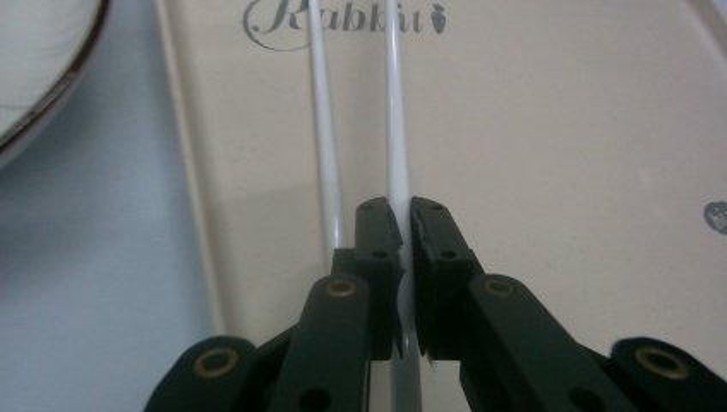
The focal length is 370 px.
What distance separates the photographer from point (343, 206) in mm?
135

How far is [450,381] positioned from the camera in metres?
0.12

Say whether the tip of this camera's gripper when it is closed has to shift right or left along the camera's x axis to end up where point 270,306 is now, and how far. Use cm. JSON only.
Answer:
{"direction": "left", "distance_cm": 3.9}

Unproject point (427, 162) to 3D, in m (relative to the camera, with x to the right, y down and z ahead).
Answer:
(0.026, -0.018, 0.154)

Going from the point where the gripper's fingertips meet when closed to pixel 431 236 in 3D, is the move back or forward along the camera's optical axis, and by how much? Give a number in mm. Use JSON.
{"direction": "back", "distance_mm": 27}

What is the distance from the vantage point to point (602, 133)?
0.651ft

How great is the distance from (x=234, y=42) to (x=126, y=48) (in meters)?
0.04

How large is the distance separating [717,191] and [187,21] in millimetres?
290

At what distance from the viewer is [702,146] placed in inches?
8.90

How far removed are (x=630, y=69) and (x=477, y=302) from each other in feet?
0.78

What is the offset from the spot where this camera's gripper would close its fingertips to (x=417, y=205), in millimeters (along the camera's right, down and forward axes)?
(6, -8, -8)

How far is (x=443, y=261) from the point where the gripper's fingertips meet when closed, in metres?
0.04

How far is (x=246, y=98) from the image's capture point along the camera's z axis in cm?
13.6

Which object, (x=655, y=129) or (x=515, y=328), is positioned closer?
(x=515, y=328)

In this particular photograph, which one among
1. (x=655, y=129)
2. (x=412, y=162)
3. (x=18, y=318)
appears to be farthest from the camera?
(x=655, y=129)

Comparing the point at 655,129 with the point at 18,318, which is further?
the point at 655,129

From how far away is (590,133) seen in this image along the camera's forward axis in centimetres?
19.5

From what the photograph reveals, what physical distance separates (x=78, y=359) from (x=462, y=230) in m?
0.13

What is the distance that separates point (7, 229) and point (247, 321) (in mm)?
70

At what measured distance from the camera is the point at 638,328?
0.533 feet

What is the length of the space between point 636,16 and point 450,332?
0.29 meters

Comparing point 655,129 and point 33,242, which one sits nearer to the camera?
point 33,242

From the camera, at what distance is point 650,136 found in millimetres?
212

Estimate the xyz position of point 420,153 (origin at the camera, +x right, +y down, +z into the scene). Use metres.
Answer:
(0.024, -0.022, 0.154)

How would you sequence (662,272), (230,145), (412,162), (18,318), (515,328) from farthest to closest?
1. (662,272)
2. (412,162)
3. (230,145)
4. (18,318)
5. (515,328)

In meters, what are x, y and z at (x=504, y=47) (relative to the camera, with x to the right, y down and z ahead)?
(0.074, -0.084, 0.195)

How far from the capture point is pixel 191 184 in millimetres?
120
